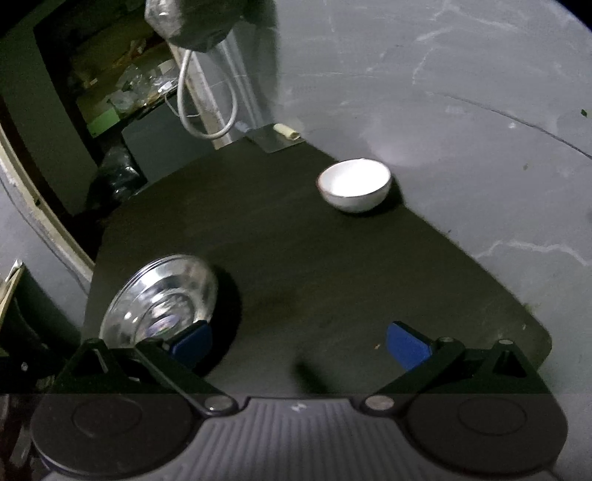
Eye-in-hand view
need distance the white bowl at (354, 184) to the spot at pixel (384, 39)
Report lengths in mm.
176
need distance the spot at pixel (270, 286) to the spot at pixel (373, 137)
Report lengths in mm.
216
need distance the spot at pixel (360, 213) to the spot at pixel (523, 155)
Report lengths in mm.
204
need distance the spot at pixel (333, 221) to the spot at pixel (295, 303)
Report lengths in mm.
116
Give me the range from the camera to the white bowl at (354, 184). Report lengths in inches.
12.6
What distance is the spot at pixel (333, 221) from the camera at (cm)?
32.2
